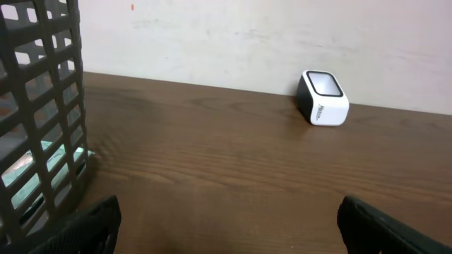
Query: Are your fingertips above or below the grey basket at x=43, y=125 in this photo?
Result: The fingertips appear below the grey basket at x=43, y=125 in the photo.
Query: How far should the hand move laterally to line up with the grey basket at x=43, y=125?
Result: Probably 138 millimeters to the left.
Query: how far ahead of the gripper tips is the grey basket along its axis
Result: The grey basket: 83 millimeters.
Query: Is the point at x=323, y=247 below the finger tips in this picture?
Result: Yes.
